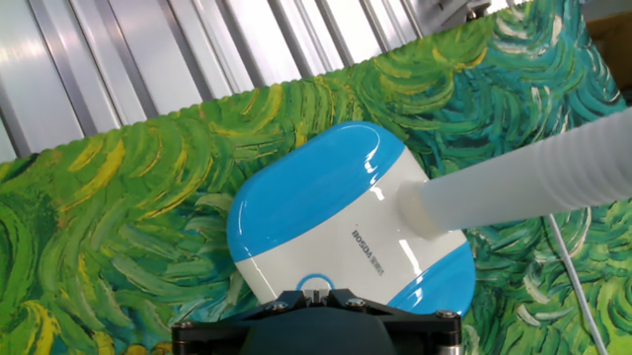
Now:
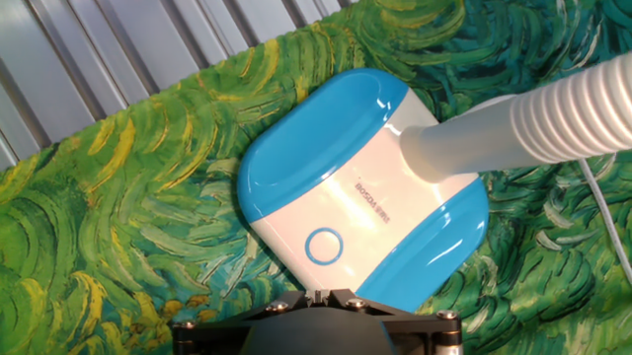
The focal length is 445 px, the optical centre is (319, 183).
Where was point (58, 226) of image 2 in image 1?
[18, 245]
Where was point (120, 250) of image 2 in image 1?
[86, 281]
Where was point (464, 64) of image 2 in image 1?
[452, 134]
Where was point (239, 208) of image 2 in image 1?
[226, 246]
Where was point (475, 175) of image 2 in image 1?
[464, 237]
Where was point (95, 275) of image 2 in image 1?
[50, 307]
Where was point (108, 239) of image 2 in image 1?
[73, 266]
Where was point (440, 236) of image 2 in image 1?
[433, 295]
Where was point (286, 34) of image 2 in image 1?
[291, 81]
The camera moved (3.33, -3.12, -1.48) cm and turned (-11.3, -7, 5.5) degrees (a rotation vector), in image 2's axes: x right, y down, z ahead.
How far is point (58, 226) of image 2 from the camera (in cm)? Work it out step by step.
Match in image 1: (18, 245)
Lens distortion: small
Corrected for the turn = (18, 245) rotated by (11.3, 7, -5.5) degrees = (97, 179)
Parallax in y = 179 - 226 = -47 px
Pixels from centre = 179 - 183 = -4 px
Depth = (focal length × move down - pixels from centre × move ahead) / parallax = (445 × (-3.12) - (-4) × (-1.48)) / (-47) = (-1388.4 - 5.92) / (-47) = -1394.32 / (-47) = 29.7 cm
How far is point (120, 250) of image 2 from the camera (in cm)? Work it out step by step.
Match in image 1: (86, 281)
Lens distortion: small
Corrected for the turn = (86, 281) rotated by (11.3, 7, -5.5) degrees = (162, 207)
Parallax in y = 207 - 250 = -43 px
Pixels from centre = 207 - 183 = 24 px
Depth = (focal length × move down - pixels from centre × move ahead) / parallax = (445 × (-3.12) - 24 × (-1.48)) / (-43) = (-1388.4 - (-35.52)) / (-43) = -1352.88 / (-43) = 31.5 cm
